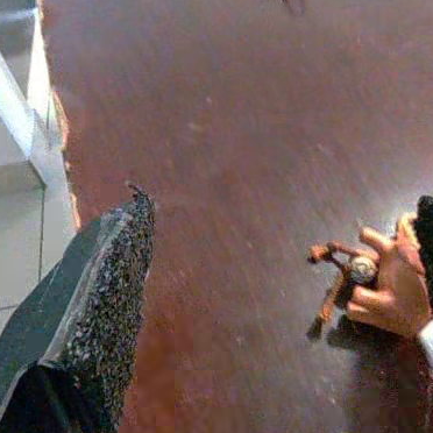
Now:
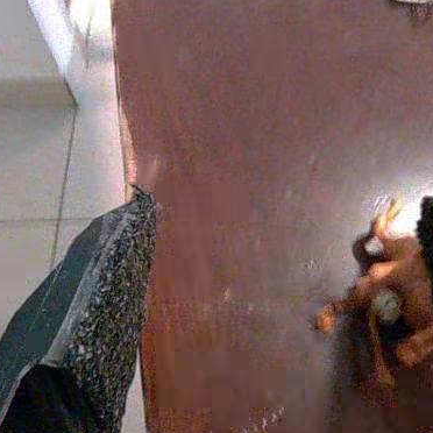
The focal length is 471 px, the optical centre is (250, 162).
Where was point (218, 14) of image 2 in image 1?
[127, 18]
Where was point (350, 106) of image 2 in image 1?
[235, 61]
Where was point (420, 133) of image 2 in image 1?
[291, 70]
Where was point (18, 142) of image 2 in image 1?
out of view
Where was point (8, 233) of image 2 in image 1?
out of view
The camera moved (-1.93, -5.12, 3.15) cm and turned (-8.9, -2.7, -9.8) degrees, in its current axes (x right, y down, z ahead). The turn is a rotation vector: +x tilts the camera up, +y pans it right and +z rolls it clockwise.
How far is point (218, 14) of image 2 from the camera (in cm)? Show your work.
Match in image 1: (127, 18)
Lens distortion: small
With the camera's turn undone = (127, 18) rotated by (8.9, 2.7, 9.8) degrees = (177, -83)
Parallax in y = -83 - 14 = -97 px
Pixels from centre = -83 - 162 = -245 px
Depth = (focal length · move down - pixels from centre · move ahead) / parallax = (471 · (-5.12) - (-245) · 3.15) / (-97) = (-2411.52 - (-771.75)) / (-97) = -1639.77 / (-97) = 16.9 cm
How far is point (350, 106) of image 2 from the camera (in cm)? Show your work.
Match in image 1: (235, 61)
Lens distortion: small
With the camera's turn undone = (235, 61) rotated by (8.9, 2.7, 9.8) degrees = (282, -18)
Parallax in y = -18 - 106 = -124 px
Pixels from centre = -18 - 162 = -180 px
Depth = (focal length · move down - pixels from centre · move ahead) / parallax = (471 · (-5.12) - (-180) · 3.15) / (-124) = (-2411.52 - (-567)) / (-124) = -1844.52 / (-124) = 14.9 cm
